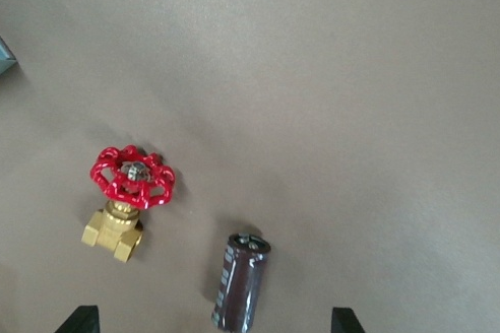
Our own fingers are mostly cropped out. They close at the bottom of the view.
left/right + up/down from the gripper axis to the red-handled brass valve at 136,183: left by 5.0 centimetres, up by 5.4 centimetres
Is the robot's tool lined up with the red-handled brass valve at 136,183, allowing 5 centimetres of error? no
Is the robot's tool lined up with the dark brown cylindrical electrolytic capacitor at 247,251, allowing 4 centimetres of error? yes
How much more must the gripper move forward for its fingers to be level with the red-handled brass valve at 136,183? 7.2 centimetres
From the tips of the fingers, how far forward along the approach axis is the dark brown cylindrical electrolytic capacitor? 9.1 centimetres
